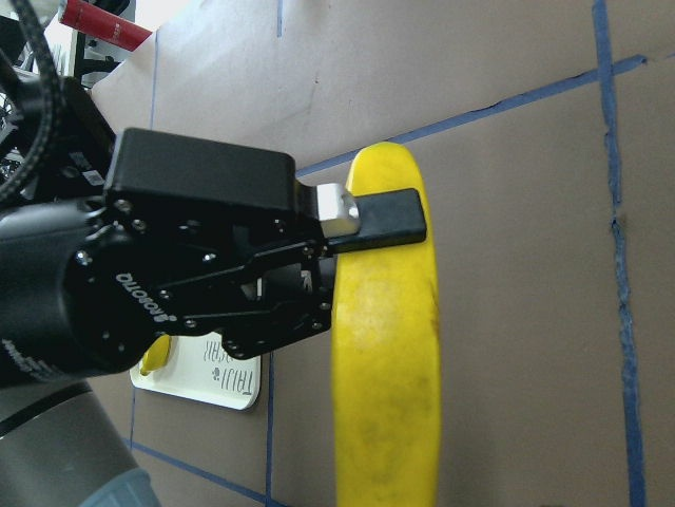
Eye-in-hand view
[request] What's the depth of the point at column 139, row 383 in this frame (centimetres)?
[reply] Looks like 85.7 centimeters.
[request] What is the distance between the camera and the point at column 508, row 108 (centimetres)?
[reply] 41.9 centimeters.
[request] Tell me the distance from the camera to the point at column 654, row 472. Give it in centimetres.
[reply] The point at column 654, row 472 sits about 31.7 centimeters away.
